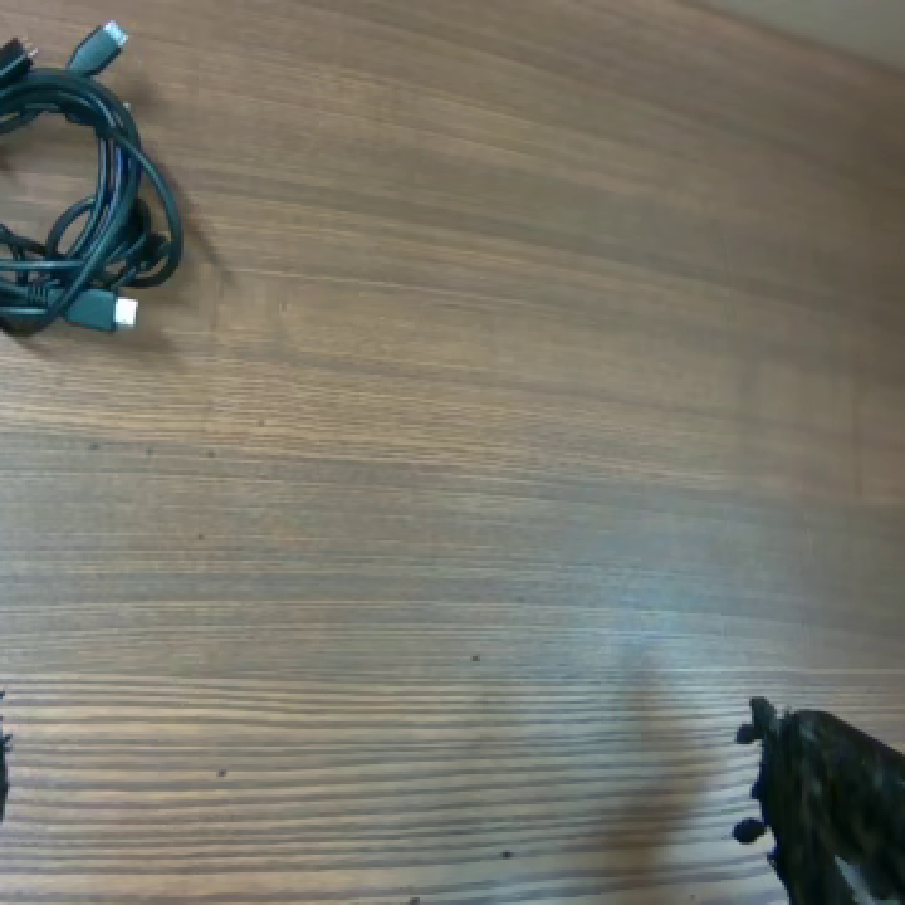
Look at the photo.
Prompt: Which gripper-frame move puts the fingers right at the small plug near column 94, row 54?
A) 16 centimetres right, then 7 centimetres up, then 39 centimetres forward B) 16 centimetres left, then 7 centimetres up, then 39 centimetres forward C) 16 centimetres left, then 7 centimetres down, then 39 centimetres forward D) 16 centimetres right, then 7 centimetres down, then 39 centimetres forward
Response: B

